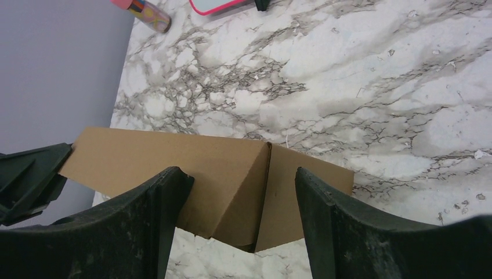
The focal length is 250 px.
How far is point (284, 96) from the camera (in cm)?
35.6
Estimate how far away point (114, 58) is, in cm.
70.6
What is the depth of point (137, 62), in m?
0.63
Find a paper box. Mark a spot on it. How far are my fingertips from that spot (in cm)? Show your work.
Where the fingertips would meet: pixel (238, 173), depth ≈ 14.9 cm
Paper box: pixel (239, 210), depth ≈ 12.9 cm
Ahead = object depth - fingertip depth = 12.9 - 14.9 = -2.0 cm
Right of the fingertips ≈ 0.1 cm
Down from the fingertips ≈ 1.7 cm
Distance = sqrt(ahead^2 + right^2 + down^2) = sqrt((-2.0)^2 + 0.1^2 + 1.7^2) = 2.6 cm
